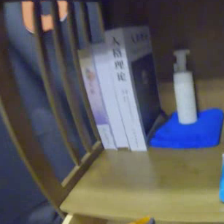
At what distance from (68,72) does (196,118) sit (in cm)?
30.3

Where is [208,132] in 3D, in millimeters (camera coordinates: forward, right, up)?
(437, 190, -47)

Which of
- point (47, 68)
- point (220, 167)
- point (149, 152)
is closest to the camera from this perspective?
point (220, 167)

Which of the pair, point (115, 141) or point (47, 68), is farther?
point (115, 141)

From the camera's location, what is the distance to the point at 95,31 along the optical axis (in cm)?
52.7

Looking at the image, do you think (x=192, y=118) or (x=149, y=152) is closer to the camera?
(x=149, y=152)

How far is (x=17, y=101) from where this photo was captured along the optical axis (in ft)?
1.04

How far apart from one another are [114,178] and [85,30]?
1.100 feet

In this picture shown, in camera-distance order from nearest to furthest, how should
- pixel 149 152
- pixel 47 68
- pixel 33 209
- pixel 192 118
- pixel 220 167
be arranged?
pixel 220 167 < pixel 47 68 < pixel 149 152 < pixel 192 118 < pixel 33 209

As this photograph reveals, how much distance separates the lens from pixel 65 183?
1.288 ft

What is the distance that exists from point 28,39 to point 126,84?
81.5 cm

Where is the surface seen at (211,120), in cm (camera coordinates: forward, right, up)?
(48.3, 21.7, -2.1)

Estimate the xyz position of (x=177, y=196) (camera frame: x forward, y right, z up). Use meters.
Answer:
(0.310, 0.087, -0.140)

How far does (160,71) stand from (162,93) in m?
0.06

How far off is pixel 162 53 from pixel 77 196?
0.39m

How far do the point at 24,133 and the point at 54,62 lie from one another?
69.1cm

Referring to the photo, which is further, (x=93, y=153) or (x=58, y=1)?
(x=93, y=153)

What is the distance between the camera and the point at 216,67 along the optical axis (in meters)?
0.48

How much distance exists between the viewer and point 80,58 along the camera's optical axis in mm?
441

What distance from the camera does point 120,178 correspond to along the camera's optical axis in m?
0.39

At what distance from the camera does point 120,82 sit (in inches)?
16.56

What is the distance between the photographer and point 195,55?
1.620ft

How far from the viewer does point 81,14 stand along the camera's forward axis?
0.46 m
